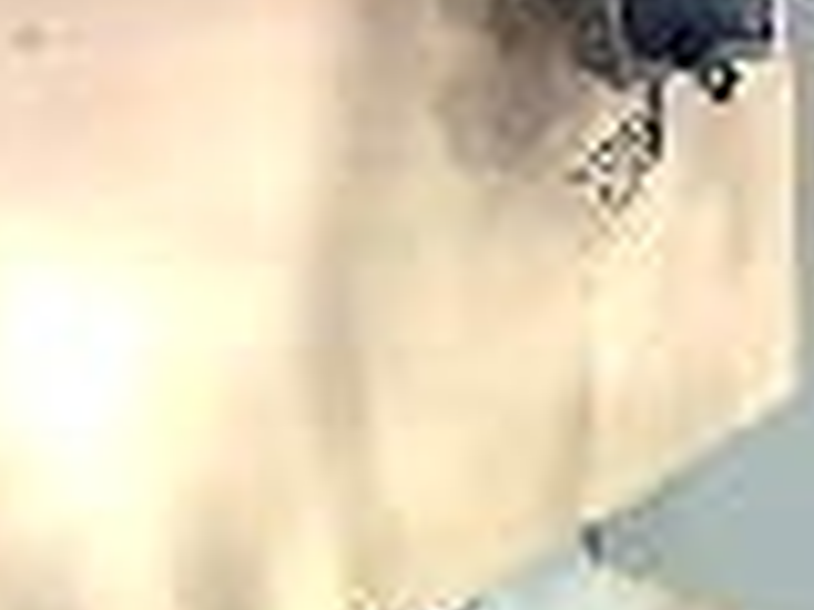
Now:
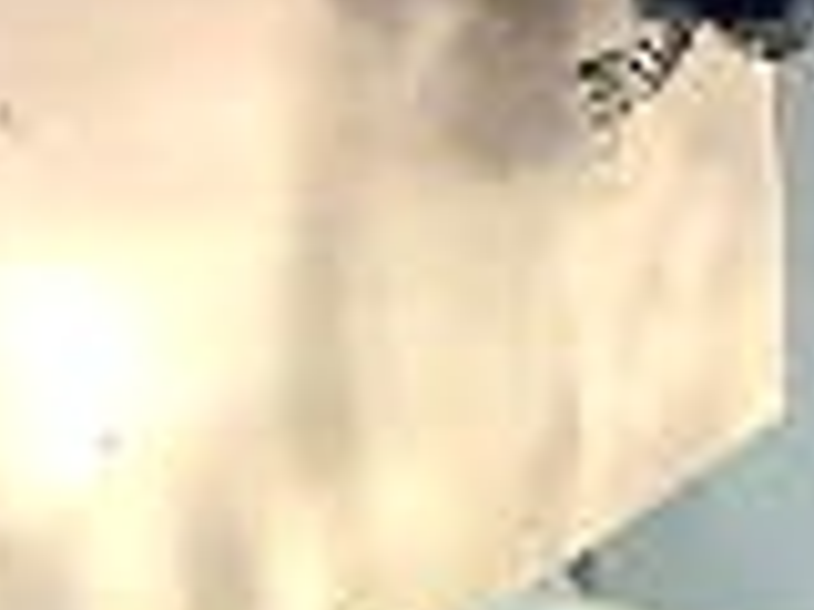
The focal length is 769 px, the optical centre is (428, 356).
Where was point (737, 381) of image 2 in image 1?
[747, 367]
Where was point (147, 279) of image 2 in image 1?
[153, 243]
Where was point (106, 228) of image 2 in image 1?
[113, 191]
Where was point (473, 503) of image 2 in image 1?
[479, 480]
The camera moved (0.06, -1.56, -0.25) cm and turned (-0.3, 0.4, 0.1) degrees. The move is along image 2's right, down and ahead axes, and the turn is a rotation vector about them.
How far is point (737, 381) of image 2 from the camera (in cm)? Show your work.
In image 1: (747, 367)
Lens distortion: too large to triangulate
Depth: about 63.4 cm
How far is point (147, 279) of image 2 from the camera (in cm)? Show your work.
In image 1: (153, 243)
Lens distortion: too large to triangulate
Depth: about 29.6 cm
